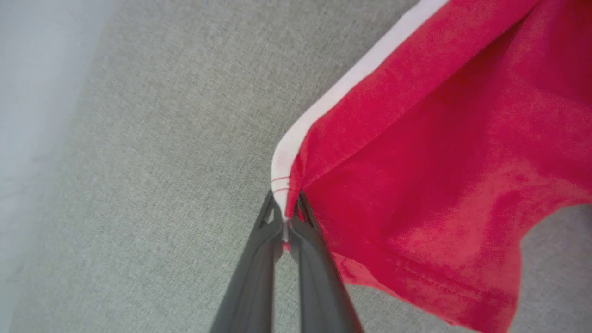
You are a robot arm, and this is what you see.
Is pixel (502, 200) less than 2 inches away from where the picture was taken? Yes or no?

No.

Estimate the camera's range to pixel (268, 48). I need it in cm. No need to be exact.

14 centimetres.

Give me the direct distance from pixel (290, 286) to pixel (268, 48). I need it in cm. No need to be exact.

15 centimetres.

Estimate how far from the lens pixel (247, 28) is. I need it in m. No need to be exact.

0.14 metres.

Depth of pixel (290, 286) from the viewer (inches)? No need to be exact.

6 inches.

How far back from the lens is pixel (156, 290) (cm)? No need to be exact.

17 centimetres.

